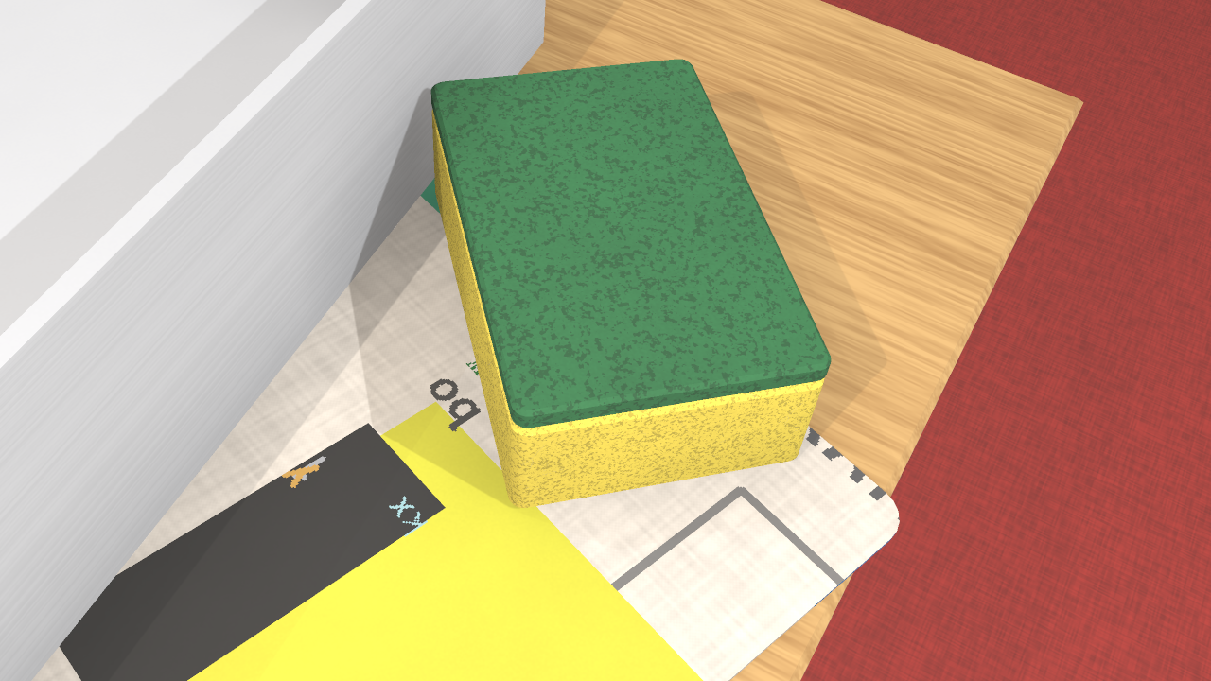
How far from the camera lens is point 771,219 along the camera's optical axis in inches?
13.65

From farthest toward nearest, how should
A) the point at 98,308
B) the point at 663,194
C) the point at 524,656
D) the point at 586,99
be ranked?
the point at 586,99, the point at 663,194, the point at 524,656, the point at 98,308

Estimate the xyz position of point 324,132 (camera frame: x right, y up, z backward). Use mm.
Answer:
(-64, 48, -275)

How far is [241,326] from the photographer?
271 millimetres

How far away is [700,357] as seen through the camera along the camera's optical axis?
0.260 metres

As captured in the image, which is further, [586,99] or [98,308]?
[586,99]

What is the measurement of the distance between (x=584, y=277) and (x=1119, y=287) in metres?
1.395

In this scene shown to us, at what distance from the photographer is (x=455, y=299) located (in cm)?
31.7

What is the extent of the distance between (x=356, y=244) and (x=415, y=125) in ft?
0.120

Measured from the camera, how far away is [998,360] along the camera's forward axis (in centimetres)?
141.1

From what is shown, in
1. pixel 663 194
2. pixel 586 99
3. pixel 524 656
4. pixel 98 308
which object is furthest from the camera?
pixel 586 99

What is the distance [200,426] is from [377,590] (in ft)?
0.181

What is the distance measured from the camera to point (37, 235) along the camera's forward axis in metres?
0.316

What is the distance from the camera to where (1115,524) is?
50.22 inches

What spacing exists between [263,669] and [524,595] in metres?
0.056

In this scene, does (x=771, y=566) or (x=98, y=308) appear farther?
(x=771, y=566)

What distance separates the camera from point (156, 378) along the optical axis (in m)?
0.246

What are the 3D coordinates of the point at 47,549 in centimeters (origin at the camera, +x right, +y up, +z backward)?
(-10.8, -4.0, -23.1)

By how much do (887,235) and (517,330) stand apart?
0.135 m

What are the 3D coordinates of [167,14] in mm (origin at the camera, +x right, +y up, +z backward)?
(-139, 103, -380)

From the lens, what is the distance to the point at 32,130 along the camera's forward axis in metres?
0.341
